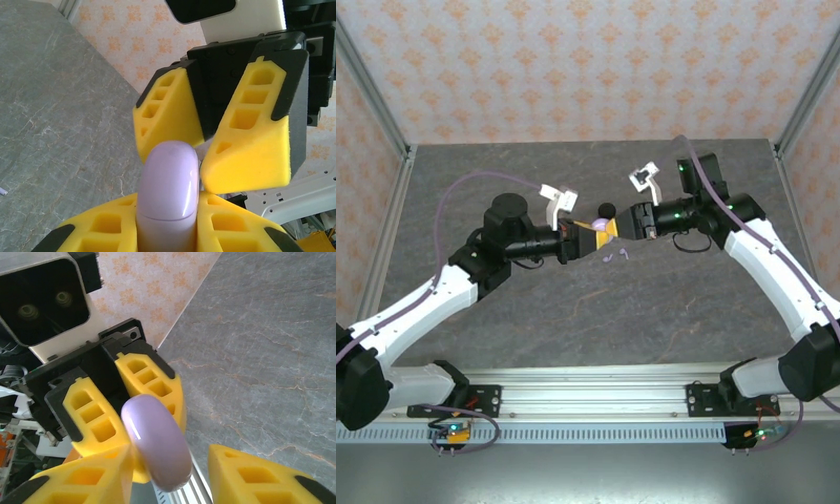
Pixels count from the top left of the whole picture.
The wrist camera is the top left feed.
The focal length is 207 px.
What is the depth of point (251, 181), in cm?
8.4
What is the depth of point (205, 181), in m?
0.082
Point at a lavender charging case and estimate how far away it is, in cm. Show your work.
Position in the image: (169, 184)
Opposite edges: (137, 196), (198, 196)
Span in the image = 198 − 137 = 61 px
Physical span ≈ 2.0 cm
Distance = focal length × physical span ÷ span in the image = 207 × 2.0 ÷ 61 = 6.8 cm
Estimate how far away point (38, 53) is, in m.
0.494
